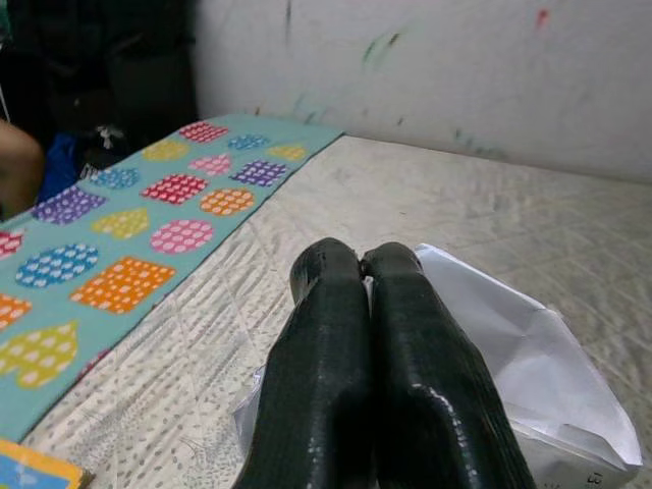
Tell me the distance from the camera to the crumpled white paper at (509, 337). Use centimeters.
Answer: 11.6 cm.
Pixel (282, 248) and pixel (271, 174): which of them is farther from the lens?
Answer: Pixel (271, 174).
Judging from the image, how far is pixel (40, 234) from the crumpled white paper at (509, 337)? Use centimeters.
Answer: 99.8 cm.
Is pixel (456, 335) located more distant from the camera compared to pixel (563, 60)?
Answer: No.
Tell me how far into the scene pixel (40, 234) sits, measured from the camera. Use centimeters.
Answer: 87.3 cm.
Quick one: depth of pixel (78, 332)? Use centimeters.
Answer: 65.2 cm.
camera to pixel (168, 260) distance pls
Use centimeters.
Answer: 80.9 cm.
